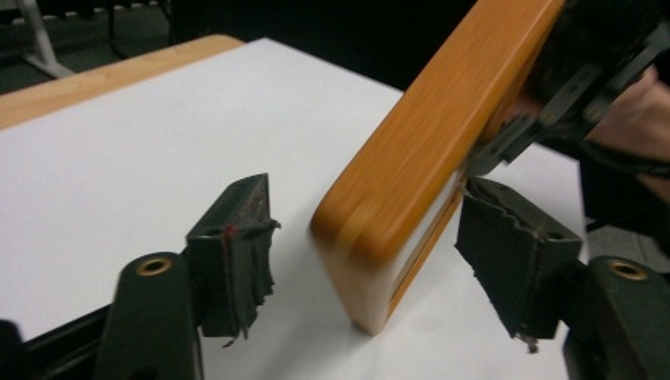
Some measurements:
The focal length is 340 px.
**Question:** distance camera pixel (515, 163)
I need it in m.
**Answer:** Approx. 0.421 m.

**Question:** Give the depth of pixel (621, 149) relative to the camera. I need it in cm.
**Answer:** Approx. 27.9 cm.

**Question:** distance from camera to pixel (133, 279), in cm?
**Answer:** Approx. 6.4 cm.

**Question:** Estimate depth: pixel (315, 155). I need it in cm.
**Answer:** Approx. 35.2 cm.

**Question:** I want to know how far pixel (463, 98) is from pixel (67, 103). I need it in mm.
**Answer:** Approx. 417 mm.

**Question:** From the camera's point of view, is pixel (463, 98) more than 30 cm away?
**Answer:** No.

